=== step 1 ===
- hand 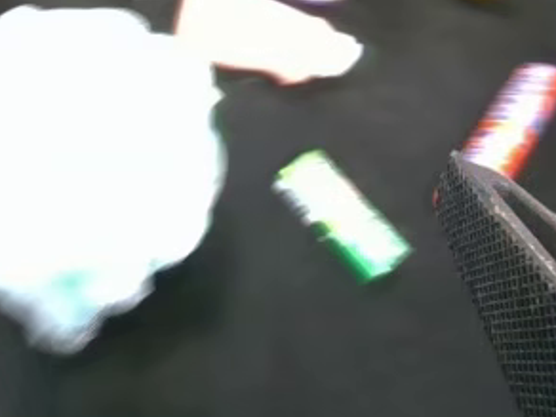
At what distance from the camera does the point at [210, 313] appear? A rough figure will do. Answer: Somewhere near 32 centimetres.
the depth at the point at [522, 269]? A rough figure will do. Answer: Close to 10 centimetres.
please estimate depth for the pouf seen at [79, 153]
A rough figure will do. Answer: Looks like 23 centimetres.
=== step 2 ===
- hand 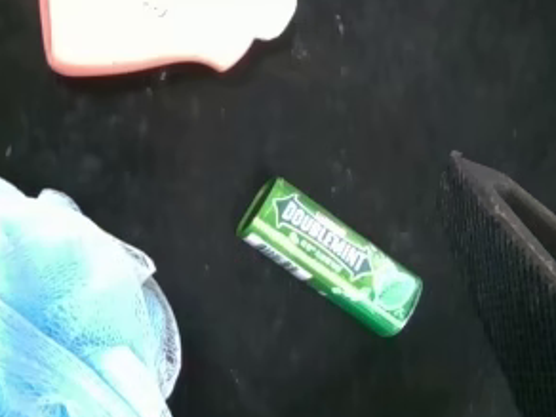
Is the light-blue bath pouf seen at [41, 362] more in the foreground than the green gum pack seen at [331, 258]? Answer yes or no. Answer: yes
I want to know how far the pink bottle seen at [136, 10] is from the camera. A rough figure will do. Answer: It's 24 centimetres away.
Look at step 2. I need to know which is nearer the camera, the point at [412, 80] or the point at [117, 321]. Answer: The closer one is the point at [117, 321].
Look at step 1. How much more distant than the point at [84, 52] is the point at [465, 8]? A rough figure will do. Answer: Approximately 27 centimetres.
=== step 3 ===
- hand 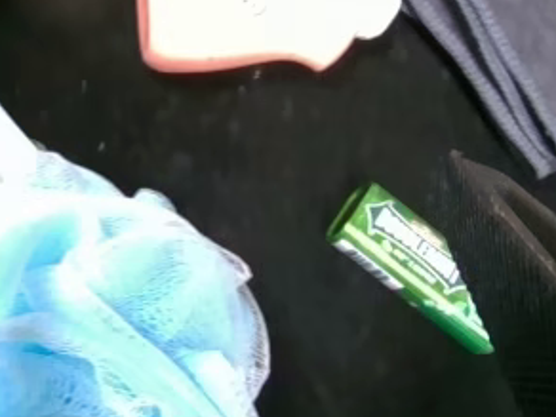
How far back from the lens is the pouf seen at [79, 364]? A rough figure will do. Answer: Depth: 13 centimetres.
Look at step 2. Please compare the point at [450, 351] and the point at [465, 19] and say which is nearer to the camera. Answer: The closer one is the point at [450, 351].
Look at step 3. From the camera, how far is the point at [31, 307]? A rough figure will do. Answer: It's 13 centimetres away.
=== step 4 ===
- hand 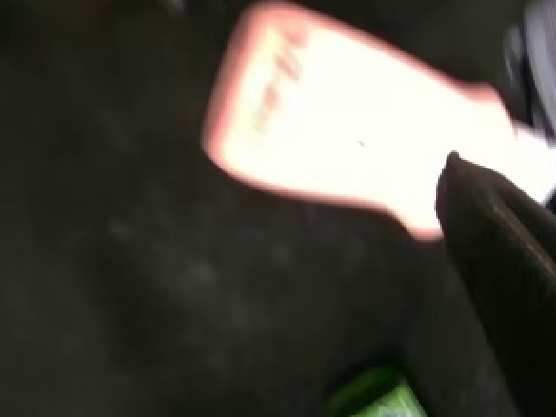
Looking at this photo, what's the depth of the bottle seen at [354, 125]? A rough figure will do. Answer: Roughly 19 centimetres from the viewpoint.
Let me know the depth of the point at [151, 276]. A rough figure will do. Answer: Maybe 21 centimetres.
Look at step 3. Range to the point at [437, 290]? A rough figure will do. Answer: The depth is 26 centimetres.
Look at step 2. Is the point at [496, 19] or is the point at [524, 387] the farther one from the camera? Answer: the point at [496, 19]
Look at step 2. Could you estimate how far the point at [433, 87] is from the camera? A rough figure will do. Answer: Looks like 34 centimetres.
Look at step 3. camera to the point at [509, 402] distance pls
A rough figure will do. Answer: I'd estimate 28 centimetres.
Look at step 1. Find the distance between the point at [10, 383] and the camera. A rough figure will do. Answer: Its depth is about 26 centimetres.
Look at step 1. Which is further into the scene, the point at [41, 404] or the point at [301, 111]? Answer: The point at [301, 111] is further away.
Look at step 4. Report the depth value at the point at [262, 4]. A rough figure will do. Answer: Approximately 21 centimetres.
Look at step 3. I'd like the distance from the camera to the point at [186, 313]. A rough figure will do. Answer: About 15 centimetres.
